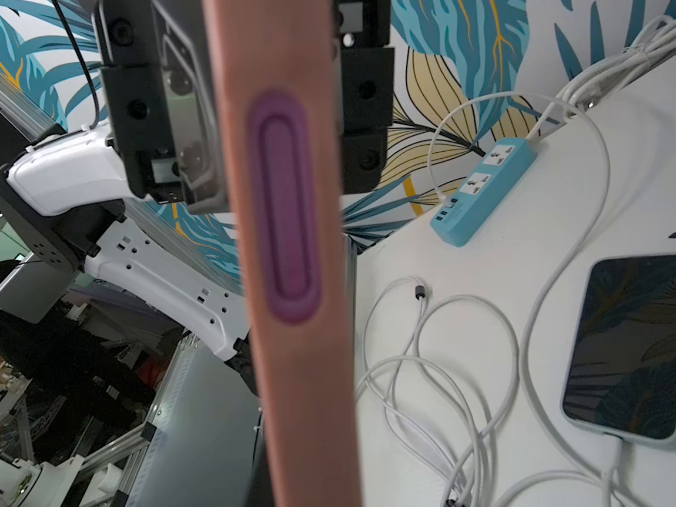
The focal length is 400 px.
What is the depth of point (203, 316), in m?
0.469
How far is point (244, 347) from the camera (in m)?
0.475
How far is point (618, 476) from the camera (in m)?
0.275
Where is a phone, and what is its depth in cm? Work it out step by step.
Pixel: (624, 387)
Endpoints: (619, 436), (639, 256)
Apparent size = √((639 - 619)² + (436 - 256)²) = 181 px
Real size ≈ 14.6 cm
Distance from the camera = focal length · real size / apparent size = 400 · 14.6 / 181 = 32.3 cm
